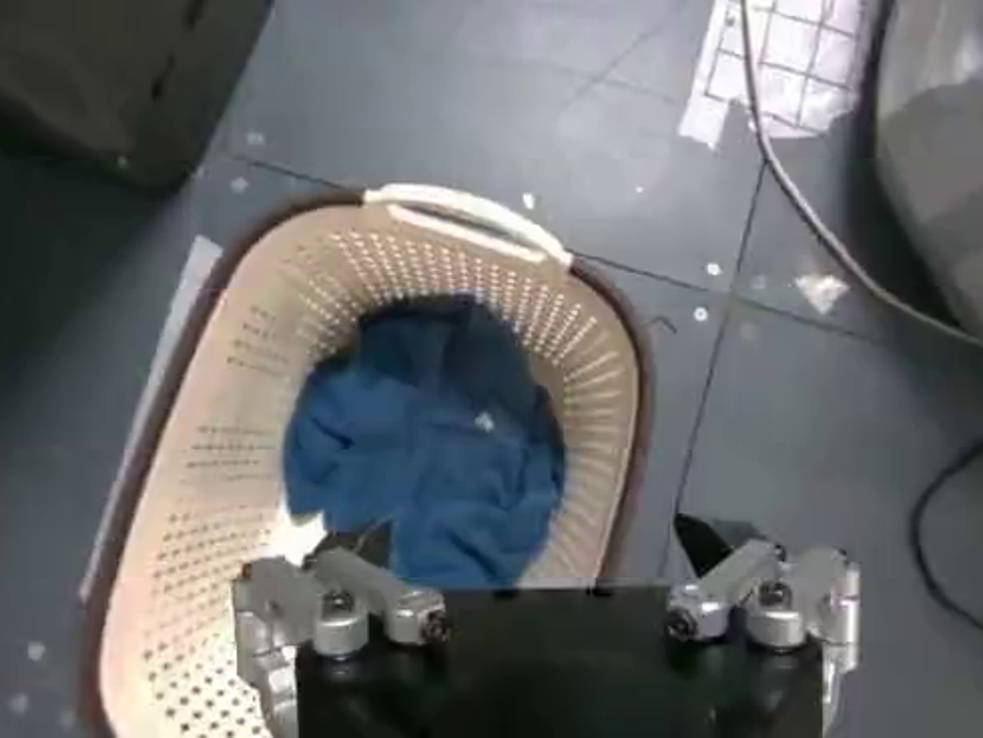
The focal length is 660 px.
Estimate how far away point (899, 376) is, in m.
0.470
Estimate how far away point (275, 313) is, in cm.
39.7
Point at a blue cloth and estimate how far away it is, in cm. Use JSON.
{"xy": [422, 434], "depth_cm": 46.2}
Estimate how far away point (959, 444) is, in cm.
46.8
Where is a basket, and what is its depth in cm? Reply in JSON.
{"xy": [356, 251], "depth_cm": 39.6}
